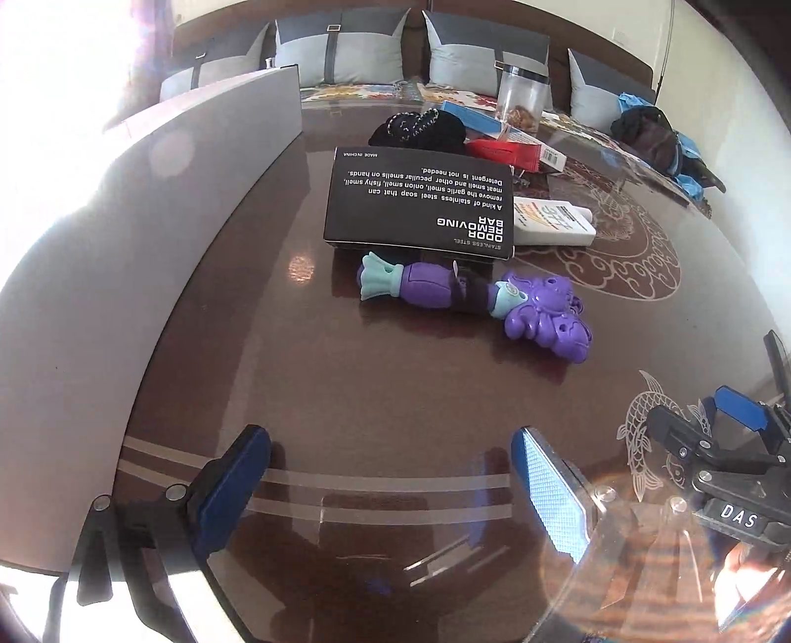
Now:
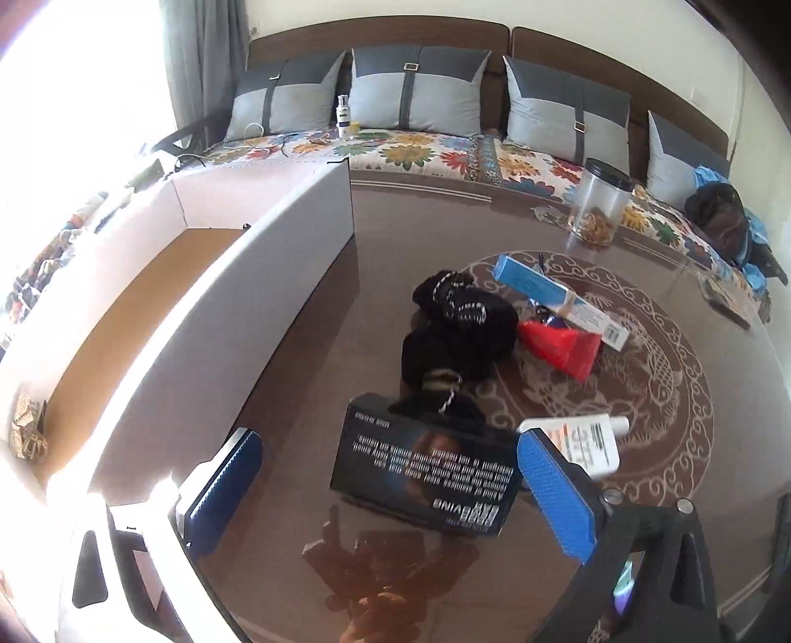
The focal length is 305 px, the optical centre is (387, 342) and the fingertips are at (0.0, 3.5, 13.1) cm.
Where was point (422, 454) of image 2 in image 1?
[413, 174]
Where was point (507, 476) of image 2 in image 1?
[498, 186]
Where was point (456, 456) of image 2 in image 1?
[445, 173]
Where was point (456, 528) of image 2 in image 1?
[468, 249]
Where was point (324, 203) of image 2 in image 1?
[281, 91]
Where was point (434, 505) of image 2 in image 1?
[439, 223]
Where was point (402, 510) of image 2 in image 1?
[407, 242]
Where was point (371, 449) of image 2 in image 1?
[363, 179]
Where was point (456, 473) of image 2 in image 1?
[450, 188]
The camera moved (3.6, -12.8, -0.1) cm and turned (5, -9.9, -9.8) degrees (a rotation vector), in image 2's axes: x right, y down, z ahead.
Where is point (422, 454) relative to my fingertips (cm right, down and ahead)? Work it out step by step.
In image 1: (413, 174)
Lens distortion: too large to triangulate
Depth ≈ 14.7 cm
Right of the camera ≈ 1.8 cm
Down from the camera ≈ 5.7 cm
Offset = (right, down, depth) - fingertips = (1.8, 5.7, 14.7) - (0.0, 3.5, 13.1) = (1.8, 2.2, 1.6) cm
Would closing now pinch that exact spot? no
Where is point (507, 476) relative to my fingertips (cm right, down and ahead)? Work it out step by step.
In image 1: (498, 186)
Lens distortion: too large to triangulate
Depth ≈ 13.7 cm
Right of the camera ≈ 6.2 cm
Down from the camera ≈ 6.8 cm
Offset = (right, down, depth) - fingertips = (6.2, 6.8, 13.7) - (0.0, 3.5, 13.1) = (6.2, 3.3, 0.6) cm
Would closing now pinch that exact spot? no
